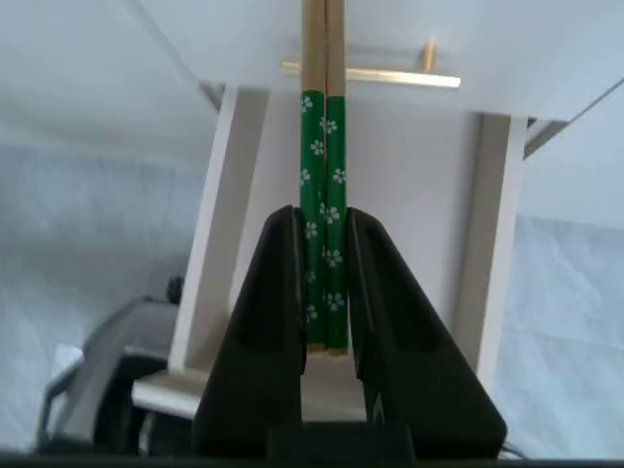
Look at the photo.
the camera and the spot at pixel x=16, y=235 less than 200 cm apart? Return a boolean. Answer: true
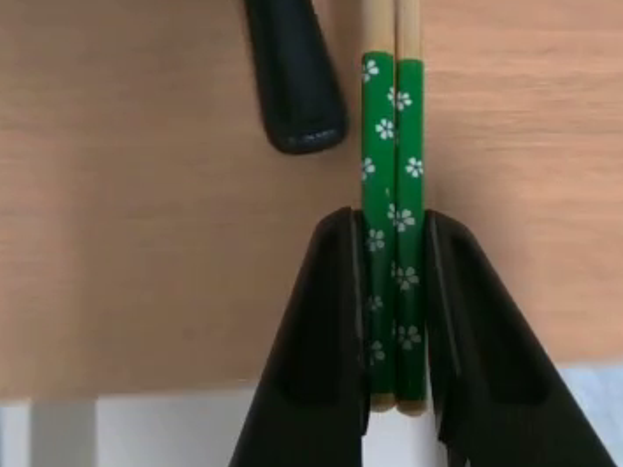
the camera and the spot at pixel x=532, y=100 less than 30 cm apart? Return a boolean. Answer: true
